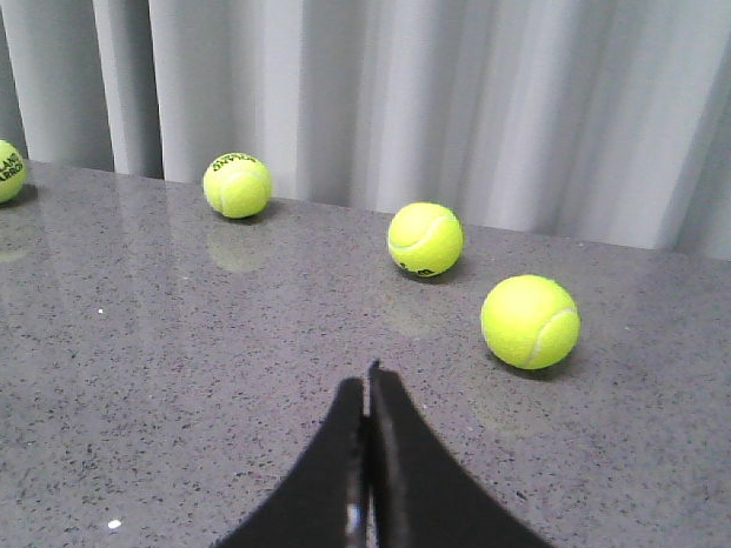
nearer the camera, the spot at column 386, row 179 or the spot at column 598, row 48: The spot at column 598, row 48
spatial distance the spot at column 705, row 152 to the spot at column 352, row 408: 61.5 cm
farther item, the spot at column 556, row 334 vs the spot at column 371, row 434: The spot at column 556, row 334
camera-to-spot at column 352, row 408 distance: 9.8 cm
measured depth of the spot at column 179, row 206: 62.1 cm
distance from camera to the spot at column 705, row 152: 58.7 cm
